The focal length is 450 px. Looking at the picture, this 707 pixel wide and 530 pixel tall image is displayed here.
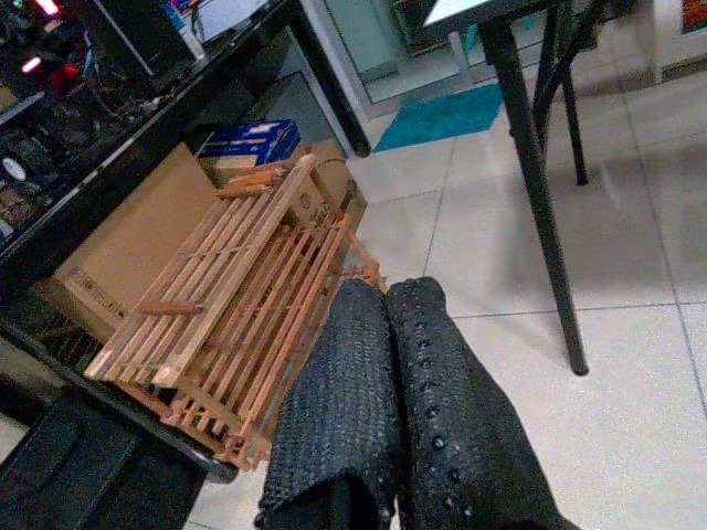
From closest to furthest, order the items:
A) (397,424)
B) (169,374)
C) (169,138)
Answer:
(397,424) < (169,374) < (169,138)

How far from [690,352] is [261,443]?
79.8 cm

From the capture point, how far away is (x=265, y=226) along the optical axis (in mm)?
881

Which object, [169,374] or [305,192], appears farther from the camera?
[305,192]

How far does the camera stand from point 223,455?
3.295ft

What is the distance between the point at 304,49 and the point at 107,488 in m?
1.50

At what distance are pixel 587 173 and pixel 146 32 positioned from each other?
117.7 cm

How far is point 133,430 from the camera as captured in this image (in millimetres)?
992

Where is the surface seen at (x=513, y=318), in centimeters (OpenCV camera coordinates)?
(36.3, 14.2, 100.5)

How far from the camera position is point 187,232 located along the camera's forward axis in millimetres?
1107

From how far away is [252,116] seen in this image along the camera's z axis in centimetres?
160.2

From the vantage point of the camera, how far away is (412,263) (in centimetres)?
127.5

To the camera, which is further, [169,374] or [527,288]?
[527,288]

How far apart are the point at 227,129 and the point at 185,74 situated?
8.01 inches

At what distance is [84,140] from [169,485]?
0.83 metres

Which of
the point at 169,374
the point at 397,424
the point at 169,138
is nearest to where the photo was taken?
the point at 397,424

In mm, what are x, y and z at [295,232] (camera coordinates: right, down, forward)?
(-154, -64, 1221)

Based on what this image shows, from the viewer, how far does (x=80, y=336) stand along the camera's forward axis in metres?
0.91

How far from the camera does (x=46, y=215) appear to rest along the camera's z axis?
834mm

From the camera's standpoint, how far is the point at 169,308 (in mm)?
802

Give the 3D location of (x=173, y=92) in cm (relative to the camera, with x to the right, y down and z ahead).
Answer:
(-44.2, -40.5, 111.1)

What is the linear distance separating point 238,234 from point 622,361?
789 mm

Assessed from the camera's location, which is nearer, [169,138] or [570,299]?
[570,299]
